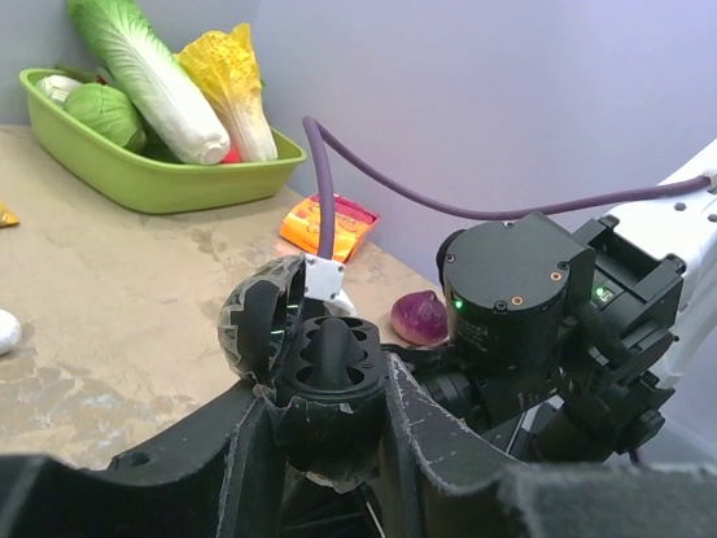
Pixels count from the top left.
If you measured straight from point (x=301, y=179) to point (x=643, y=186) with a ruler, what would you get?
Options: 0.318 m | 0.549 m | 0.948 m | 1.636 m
0.549 m

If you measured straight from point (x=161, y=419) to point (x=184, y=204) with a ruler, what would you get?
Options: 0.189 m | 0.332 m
0.332 m

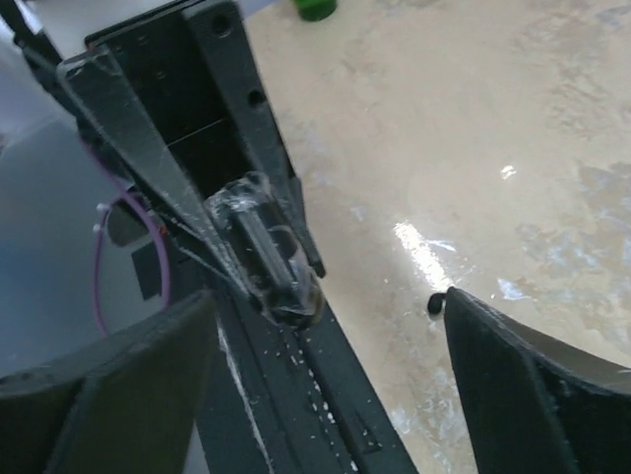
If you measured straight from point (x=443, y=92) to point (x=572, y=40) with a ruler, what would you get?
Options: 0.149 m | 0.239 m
0.149 m

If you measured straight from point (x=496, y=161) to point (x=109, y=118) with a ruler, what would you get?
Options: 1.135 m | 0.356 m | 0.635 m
0.356 m

